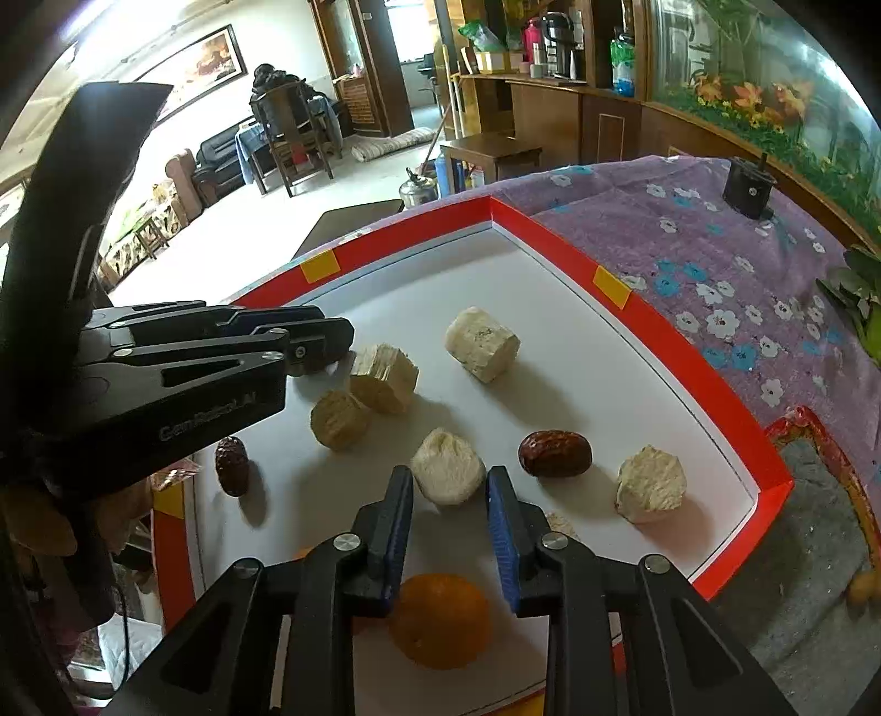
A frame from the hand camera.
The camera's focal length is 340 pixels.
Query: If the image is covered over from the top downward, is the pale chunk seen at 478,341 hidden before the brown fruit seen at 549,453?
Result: Yes.
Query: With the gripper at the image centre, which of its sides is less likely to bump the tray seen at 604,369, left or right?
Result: Left.
